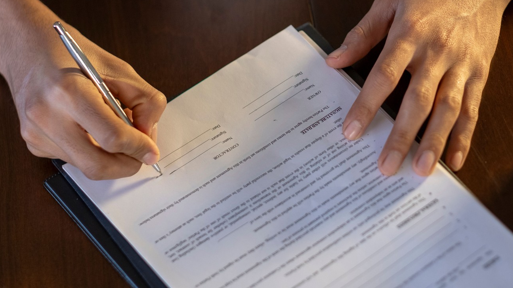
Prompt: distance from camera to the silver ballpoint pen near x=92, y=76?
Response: It's roughly 660 millimeters from the lens.

